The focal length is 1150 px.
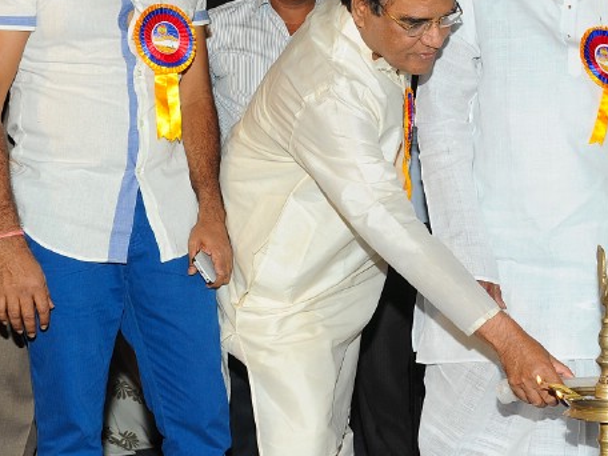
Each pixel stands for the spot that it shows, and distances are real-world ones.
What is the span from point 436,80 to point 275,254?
1.71 ft

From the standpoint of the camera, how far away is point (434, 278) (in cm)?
207

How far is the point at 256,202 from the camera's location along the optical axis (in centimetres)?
240

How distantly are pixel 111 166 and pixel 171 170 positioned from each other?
0.14 metres

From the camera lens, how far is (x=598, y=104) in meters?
2.41

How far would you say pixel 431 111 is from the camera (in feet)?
8.07

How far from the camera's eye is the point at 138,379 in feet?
14.0

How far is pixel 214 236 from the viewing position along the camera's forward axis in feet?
7.94

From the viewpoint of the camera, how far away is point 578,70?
2410 mm

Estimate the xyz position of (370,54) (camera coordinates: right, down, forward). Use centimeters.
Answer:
(13, -34, 223)

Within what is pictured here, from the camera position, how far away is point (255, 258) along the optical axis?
234 cm

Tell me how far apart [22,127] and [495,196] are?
98 centimetres

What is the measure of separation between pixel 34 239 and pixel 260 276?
17.5 inches

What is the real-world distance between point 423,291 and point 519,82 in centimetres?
59

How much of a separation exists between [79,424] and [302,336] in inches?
18.2

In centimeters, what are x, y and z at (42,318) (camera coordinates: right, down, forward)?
(-50, 17, 229)

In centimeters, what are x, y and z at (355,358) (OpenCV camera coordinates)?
(11, 28, 249)

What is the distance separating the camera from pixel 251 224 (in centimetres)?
239
